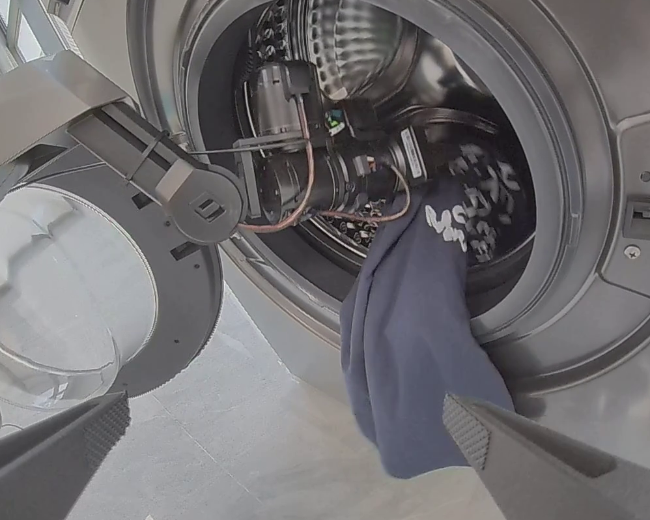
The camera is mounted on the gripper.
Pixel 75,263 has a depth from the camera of 0.314 m.
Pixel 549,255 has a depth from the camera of 0.173 m.
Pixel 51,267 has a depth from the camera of 0.301 m.
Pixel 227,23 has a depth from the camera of 0.177 m.
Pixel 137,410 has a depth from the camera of 0.768 m.
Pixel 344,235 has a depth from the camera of 0.420 m.
